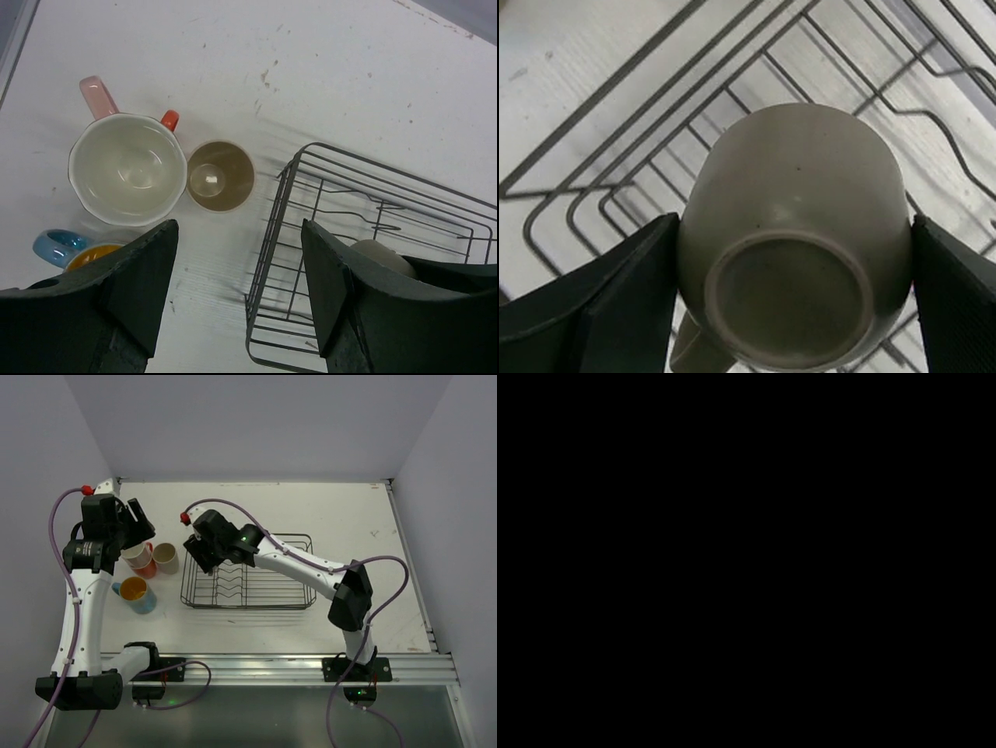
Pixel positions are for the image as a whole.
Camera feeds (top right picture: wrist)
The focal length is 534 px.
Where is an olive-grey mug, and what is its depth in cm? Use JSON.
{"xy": [794, 223], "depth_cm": 10.9}
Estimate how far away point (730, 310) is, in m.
0.116
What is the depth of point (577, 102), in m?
0.319
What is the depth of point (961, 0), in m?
0.308
